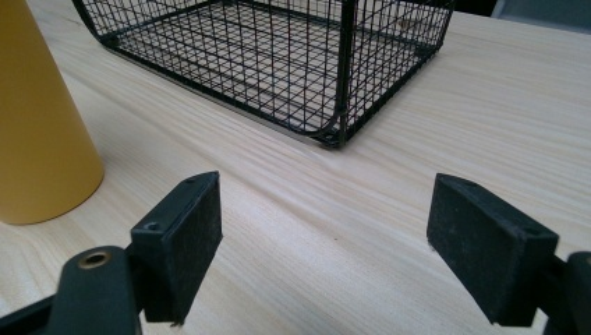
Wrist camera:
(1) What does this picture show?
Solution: A robot gripper's two dark jaws are open above a pale wooden surface, with a black wire mesh container and a smooth yellow object nearby.
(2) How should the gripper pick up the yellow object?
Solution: Close the jaws gently around its sides and lift it straight up.
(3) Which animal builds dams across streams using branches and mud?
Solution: The beaver
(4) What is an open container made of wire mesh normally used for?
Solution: Holding or storing small items
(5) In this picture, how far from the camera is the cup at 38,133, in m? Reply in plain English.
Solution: Close to 0.142 metres.
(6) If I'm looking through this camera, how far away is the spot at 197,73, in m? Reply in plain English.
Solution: Depth: 0.288 metres.
